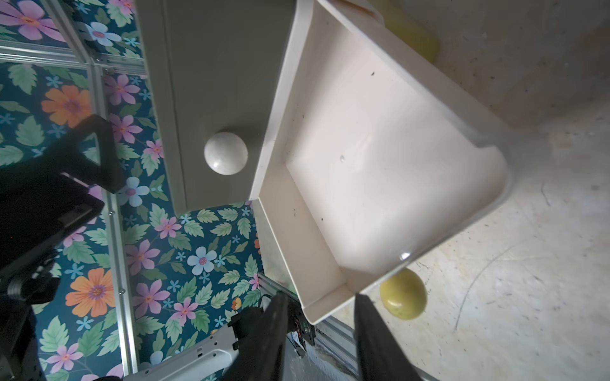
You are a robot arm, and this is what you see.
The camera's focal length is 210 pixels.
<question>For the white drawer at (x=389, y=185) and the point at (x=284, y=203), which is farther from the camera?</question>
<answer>Looks like the point at (x=284, y=203).</answer>
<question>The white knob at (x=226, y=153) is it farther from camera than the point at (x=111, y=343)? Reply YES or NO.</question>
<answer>NO</answer>
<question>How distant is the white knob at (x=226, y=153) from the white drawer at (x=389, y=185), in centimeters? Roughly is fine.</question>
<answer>~11 centimeters</answer>
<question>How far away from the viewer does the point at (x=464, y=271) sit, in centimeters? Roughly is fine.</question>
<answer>Looks like 20 centimeters.</answer>
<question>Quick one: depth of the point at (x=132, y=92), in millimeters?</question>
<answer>Looks like 736 millimeters.</answer>
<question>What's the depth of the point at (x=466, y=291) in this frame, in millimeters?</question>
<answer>Somewhere near 201 millimeters.</answer>
